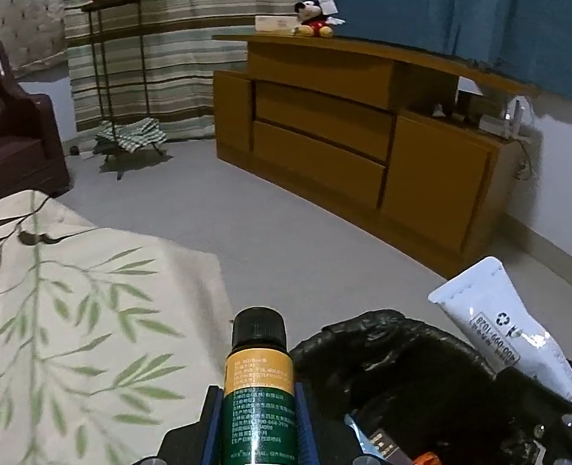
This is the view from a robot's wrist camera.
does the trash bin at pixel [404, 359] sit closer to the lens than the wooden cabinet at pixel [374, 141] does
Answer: Yes.
